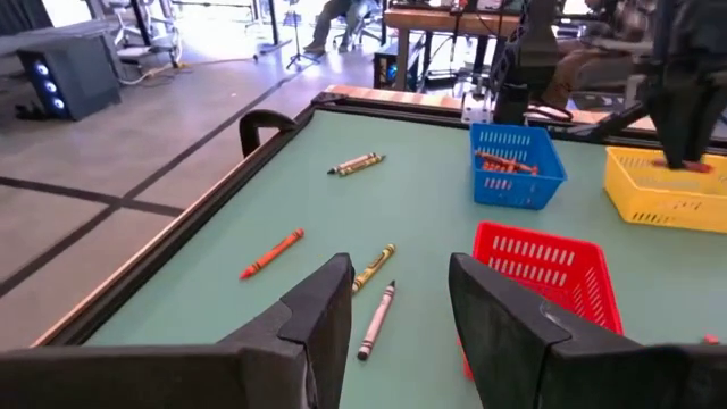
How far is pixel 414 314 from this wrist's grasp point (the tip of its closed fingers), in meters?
0.27

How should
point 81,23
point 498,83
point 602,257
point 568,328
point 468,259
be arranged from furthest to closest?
point 81,23
point 498,83
point 602,257
point 468,259
point 568,328

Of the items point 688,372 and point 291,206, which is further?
point 291,206

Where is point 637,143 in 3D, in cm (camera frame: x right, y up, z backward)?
(45.4, 10.8, -61.1)

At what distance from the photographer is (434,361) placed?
32.6 cm

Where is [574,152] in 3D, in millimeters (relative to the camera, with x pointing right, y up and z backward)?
(349, 93, -616)

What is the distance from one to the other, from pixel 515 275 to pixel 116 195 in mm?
2112

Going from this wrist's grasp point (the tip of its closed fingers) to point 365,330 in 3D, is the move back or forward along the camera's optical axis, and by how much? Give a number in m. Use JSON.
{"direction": "forward", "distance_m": 0.237}

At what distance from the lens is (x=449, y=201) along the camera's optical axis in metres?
0.51

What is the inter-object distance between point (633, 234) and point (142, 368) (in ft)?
1.80

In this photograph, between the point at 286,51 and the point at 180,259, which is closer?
the point at 180,259

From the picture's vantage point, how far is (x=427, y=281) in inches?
15.55

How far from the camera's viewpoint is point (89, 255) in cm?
153.5

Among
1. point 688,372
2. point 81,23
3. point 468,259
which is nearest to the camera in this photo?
point 688,372

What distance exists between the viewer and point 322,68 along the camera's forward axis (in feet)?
12.45

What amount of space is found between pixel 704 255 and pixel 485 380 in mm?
505

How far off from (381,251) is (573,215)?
0.869ft

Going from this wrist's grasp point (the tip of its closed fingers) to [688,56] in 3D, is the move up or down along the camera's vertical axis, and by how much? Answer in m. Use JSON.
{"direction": "up", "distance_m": 0.153}

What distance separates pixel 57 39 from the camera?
2.53 m

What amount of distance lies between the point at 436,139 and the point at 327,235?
309mm

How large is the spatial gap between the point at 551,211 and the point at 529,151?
11.4 centimetres

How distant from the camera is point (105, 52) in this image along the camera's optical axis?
2844 millimetres

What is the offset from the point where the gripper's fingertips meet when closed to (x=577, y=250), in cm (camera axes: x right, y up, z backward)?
(19.1, -2.1, -24.1)

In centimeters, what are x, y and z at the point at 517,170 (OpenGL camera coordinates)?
(22.5, 5.6, -54.9)

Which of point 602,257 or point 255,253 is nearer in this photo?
point 602,257

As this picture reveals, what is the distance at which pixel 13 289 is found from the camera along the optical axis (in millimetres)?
1375

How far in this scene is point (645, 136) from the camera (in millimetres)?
620
